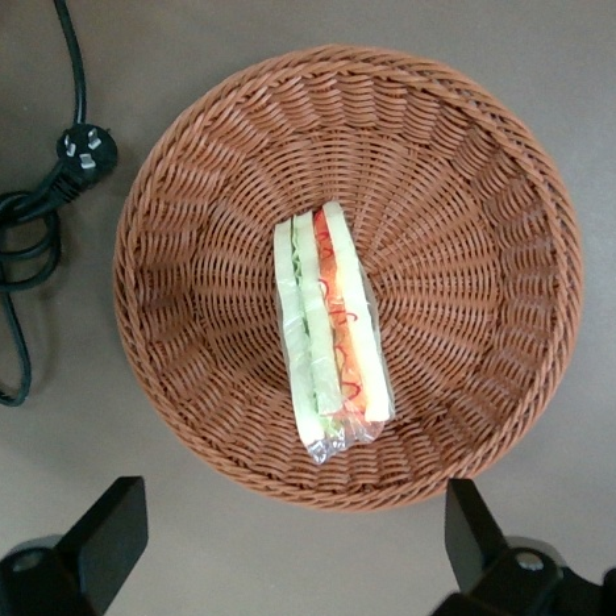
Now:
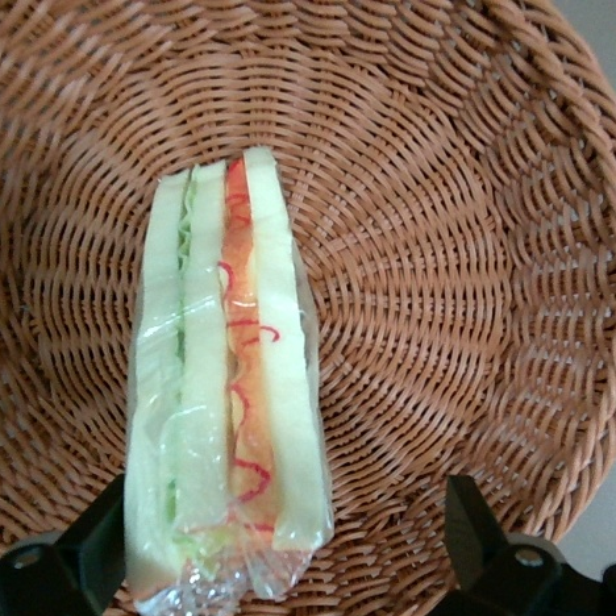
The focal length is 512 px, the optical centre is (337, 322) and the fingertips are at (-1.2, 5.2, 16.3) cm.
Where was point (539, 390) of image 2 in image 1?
[522, 327]
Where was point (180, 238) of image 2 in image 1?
[295, 266]
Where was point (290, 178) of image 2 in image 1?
[351, 214]
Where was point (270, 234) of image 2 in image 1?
[345, 259]
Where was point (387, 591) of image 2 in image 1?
[438, 459]
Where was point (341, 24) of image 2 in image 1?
[372, 115]
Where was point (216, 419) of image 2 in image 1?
[331, 363]
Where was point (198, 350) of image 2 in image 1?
[316, 330]
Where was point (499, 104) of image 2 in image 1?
[476, 155]
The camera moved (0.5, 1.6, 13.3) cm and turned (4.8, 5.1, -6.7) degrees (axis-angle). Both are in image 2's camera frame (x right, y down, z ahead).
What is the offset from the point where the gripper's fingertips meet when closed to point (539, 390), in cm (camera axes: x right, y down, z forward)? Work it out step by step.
Match in image 1: (522, 327)
Lens distortion: small
With the camera's turn undone = (522, 327) rotated by (-4.8, -5.1, 6.7) degrees = (469, 388)
Shift in x = 469 - 539 = -70 px
Pixels from centre = 469 - 337 = 132 px
Depth = (focal length * move right - pixels from centre * move ahead) / shift = (512 * 0.5 - 132 * 13.3) / (-70) = (256 - 1755.6) / (-70) = -1499.6 / (-70) = 21.4 cm
Right of the camera = (x - centre x) * depth / focal length = (539 - 337) * 21.4 / 512 = 8.4 cm
Down from the camera = (y - centre y) * depth / focal length = (390 - 322) * 21.4 / 512 = 2.8 cm
From the fingertips = (right, down, depth) - fingertips = (8.4, 2.8, 21.4) - (-1.2, 5.2, 16.3) = (9.6, -2.4, 5.1) cm
Between the fingers? no
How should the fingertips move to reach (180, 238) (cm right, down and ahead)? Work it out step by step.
Match in image 1: (295, 266)
Lens distortion: small
With the camera's turn undone = (295, 266) rotated by (-4.8, -5.1, 6.7) degrees = (254, 301)
Shift in x = 254 - 180 = 74 px
Pixels from centre = 254 - 337 = -83 px
Depth = (focal length * move right - pixels from centre * move ahead) / shift = (512 * 0.5 - (-83) * 13.3) / 74 = (256 - (-1103.9)) / 74 = 1359.9 / 74 = 18.4 cm
Right of the camera = (x - centre x) * depth / focal length = (180 - 337) * 18.4 / 512 = -5.6 cm
Down from the camera = (y - centre y) * depth / focal length = (238 - 322) * 18.4 / 512 = -3.0 cm
From the fingertips = (right, down, depth) - fingertips = (-5.6, -3.0, 18.4) - (-1.2, 5.2, 16.3) = (-4.4, -8.2, 2.1) cm
Between the fingers? no
